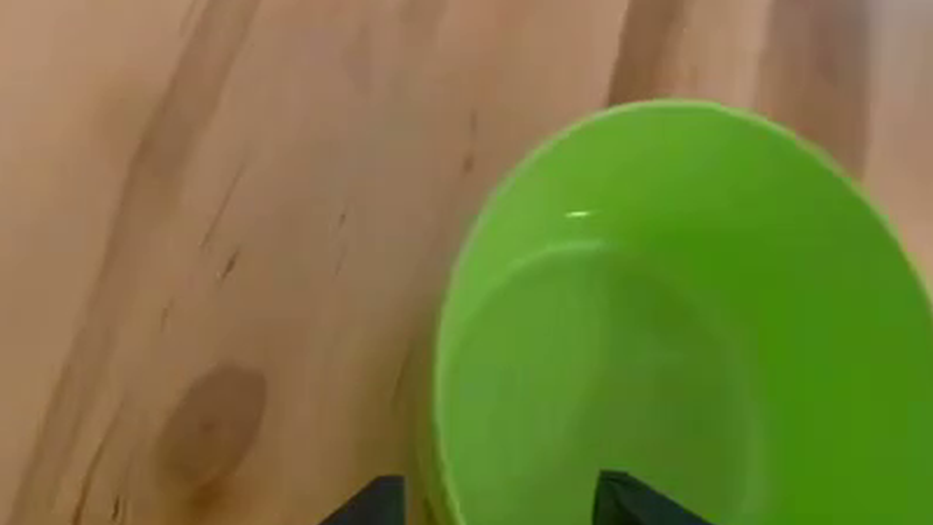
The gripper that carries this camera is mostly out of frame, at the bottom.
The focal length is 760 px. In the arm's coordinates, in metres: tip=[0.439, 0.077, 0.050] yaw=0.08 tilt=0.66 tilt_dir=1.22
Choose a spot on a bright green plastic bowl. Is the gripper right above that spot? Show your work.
Bright green plastic bowl: pixel (693, 341)
Going straight down, the gripper lands at: (450, 510)
Error right in the image ~ 0.069 m
Error up in the image ~ 0.042 m
Image right, in the arm's axes = (cos(yaw), sin(yaw)) = (cos(0.08), sin(0.08)) = (0.997, 0.080)
Image up, in the arm's axes = (-sin(yaw), cos(yaw)) = (-0.080, 0.997)
Move = error right * image right + error up * image up = 0.069 * (0.997, 0.080) + 0.042 * (-0.080, 0.997) = (0.065, 0.047) m
New position = tip + move = (0.439, 0.077) + (0.065, 0.047) = (0.504, 0.124) m
Distance to move = sqrt(0.065**2 + 0.047**2) = 0.080 m
Lined up (within 0.02 m)? 0.080 >= 0.02, so no
